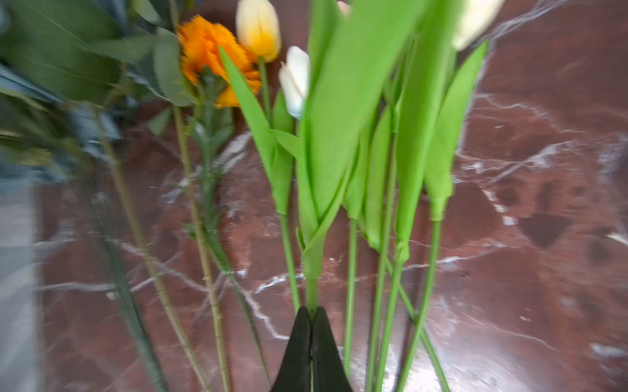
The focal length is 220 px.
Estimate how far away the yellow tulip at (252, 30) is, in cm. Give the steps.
Actual span ≈ 3.2 cm
Edge pixels: (237, 32), (279, 29)
Span in pixels = sqrt((279 - 237)^2 + (32 - 29)^2) = 42 px
Distance = focal length * actual span / span in pixels = 220 * 3.2 / 42 = 16.8 cm
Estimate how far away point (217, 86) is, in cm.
17.1
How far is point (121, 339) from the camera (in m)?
0.206
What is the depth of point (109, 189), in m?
0.218
